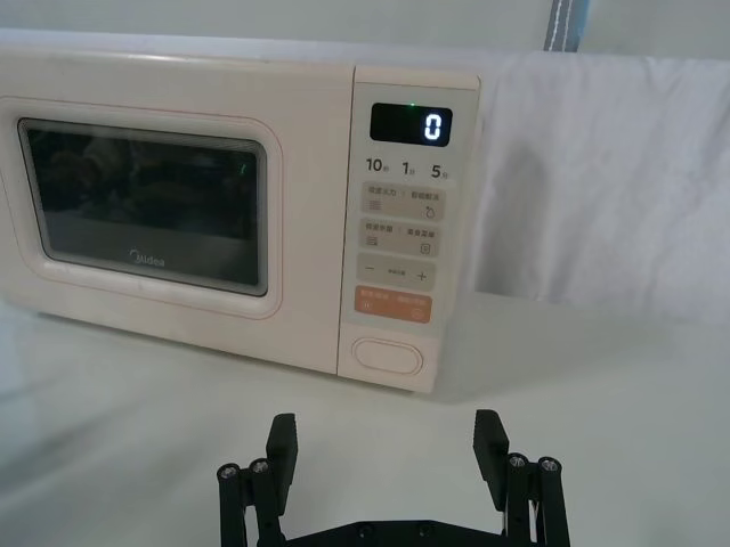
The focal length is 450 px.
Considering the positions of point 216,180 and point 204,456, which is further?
point 216,180

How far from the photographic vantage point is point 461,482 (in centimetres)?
30.3

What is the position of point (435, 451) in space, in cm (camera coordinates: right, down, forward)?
(5.2, 12.8, 32.7)

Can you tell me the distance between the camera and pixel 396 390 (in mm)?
390

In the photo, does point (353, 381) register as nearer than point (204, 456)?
No

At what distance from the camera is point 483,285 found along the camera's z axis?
687 millimetres

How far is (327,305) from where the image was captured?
1.177 ft

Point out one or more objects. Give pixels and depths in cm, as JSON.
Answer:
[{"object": "microwave door", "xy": [170, 91], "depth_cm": 32.4}, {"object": "button", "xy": [387, 356], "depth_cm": 36.1}]

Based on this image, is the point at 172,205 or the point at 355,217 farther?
the point at 172,205

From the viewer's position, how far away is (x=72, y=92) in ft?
1.116

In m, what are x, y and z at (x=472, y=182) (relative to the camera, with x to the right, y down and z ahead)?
(0.081, -0.070, 0.337)

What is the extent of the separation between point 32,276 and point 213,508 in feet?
1.008

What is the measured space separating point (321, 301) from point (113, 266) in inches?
7.90

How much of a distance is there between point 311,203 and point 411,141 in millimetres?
85

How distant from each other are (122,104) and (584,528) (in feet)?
1.418

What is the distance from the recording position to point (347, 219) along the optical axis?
32.8 cm

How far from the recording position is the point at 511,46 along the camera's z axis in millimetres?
651

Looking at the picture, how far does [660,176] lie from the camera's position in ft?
1.888
